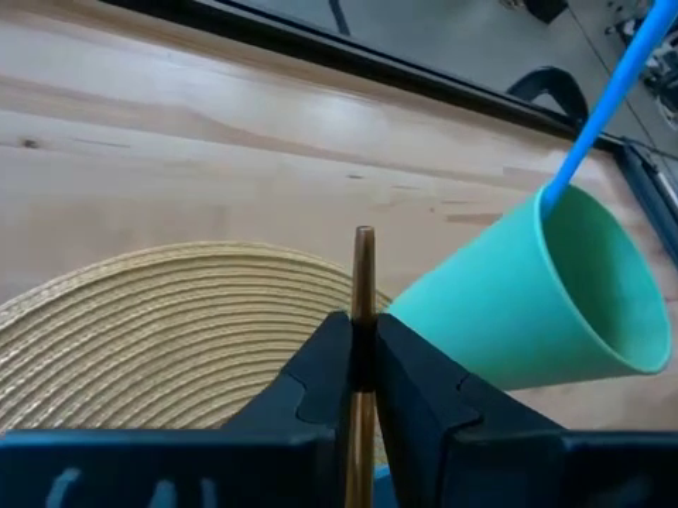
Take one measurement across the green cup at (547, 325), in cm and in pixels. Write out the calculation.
Actual size ≈ 7.2 cm
Edges: (479, 235), (586, 378)
Apparent size = √((586 - 479)² + (378 - 235)²) = 179 px
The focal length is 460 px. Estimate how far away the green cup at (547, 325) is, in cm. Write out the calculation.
Distance = focal length × actual size / apparent size = 460 × 7.2 / 179 = 18.5 cm
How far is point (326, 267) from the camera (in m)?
0.282
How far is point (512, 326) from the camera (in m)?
0.183
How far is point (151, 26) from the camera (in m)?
0.297
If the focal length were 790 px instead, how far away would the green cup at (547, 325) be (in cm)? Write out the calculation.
Distance = focal length × actual size / apparent size = 790 × 7.2 / 179 = 31.8 cm
